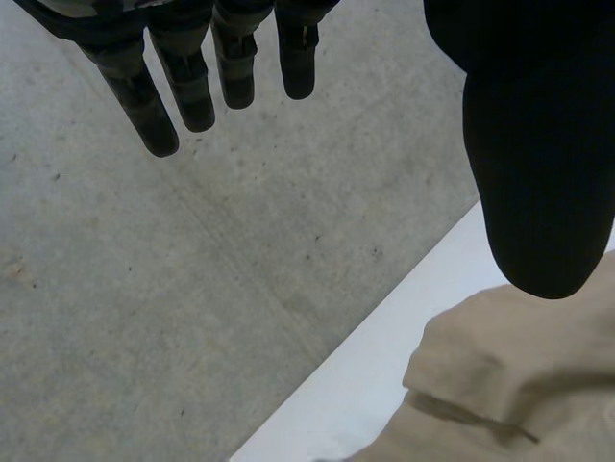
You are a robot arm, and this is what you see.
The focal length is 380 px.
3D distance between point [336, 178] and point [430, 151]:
234 millimeters
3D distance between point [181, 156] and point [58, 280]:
260 millimeters
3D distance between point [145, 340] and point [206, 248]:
163 millimeters
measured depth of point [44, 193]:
547 millimeters
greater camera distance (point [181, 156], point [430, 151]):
point [430, 151]
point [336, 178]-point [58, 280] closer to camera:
point [58, 280]
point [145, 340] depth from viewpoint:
559 millimeters
